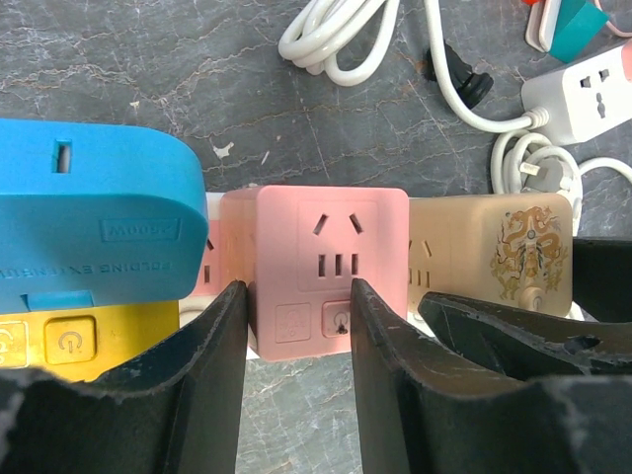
Question: If you swept your eyes up from the bottom edge of the picture, which of the white power strip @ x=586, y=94 or the yellow plug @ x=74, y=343 would you come to first?
Answer: the yellow plug

Question: If someone denied that the white power strip is nearer the camera than the blue adapter, would they be wrong or right?
Answer: right

Question: Starting at the white power strip and applying the offset to the yellow plug twice, on which side of the yellow plug do you land, left or right?
Answer: left

Question: Were the blue adapter and the white power strip swapped, would the camera then see the white power strip to the right or left of the blue adapter?
Answer: left

Question: A gripper starting at the camera moves straight at a fixed speed. Which of the white power strip or the yellow plug takes less time to reach?
Answer: the yellow plug

Question: If a rail moved the gripper sideways until it reached the yellow plug, would it carry the gripper right or left in the camera image?
Answer: left

